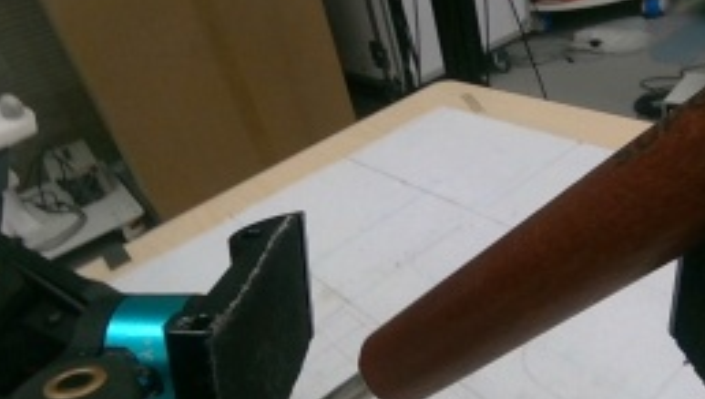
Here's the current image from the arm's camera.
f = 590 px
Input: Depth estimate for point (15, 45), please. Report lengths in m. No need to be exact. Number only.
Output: 2.41
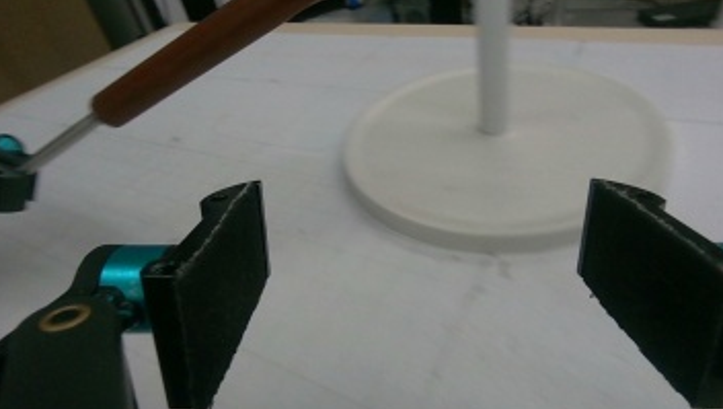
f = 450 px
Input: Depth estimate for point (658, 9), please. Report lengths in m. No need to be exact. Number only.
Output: 1.85
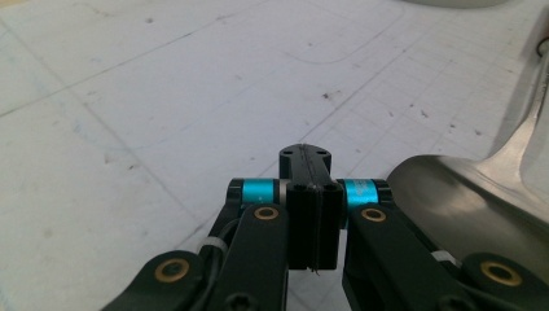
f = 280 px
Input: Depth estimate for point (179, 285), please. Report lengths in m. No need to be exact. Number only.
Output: 0.05
